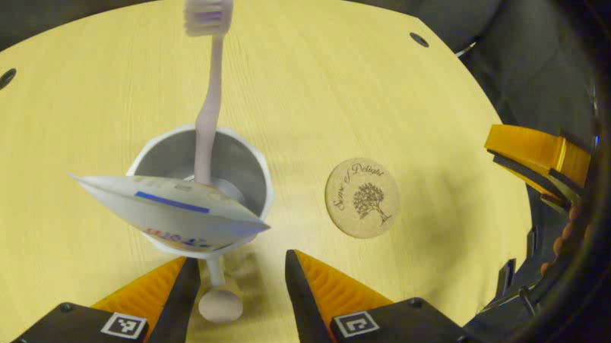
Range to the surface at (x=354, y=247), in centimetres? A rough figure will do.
23 cm.
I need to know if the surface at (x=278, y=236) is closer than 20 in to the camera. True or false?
True.
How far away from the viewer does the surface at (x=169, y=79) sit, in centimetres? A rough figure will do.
23 cm.
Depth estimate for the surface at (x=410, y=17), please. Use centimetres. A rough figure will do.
52 cm.
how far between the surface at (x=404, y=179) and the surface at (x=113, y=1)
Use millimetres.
657 mm.
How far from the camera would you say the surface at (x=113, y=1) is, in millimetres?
257 mm.
